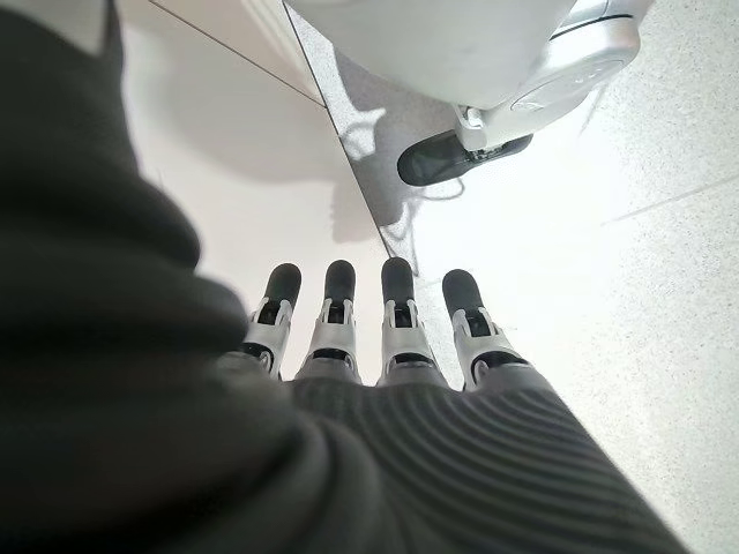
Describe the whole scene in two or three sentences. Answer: Four robotic fingers with black tips and silvery joints reach up from a dark surface at the bottom, while a blurry dark shape fills the left side. Beyond them are a smooth cream-colored surface and a pale speckled floor. At the top, part of a white robot-like body with a black, rounded foot-like piece can be seen.
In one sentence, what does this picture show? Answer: It shows a close-up wrist view of a robot hand's fingers pointing toward a smooth pale surface and a light floor, with white machine parts above.
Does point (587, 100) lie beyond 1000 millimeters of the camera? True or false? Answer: false
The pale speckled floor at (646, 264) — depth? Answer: 455 millimeters
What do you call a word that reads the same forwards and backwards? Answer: A palindrome
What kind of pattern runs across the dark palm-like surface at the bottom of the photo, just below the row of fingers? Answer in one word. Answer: Ridges
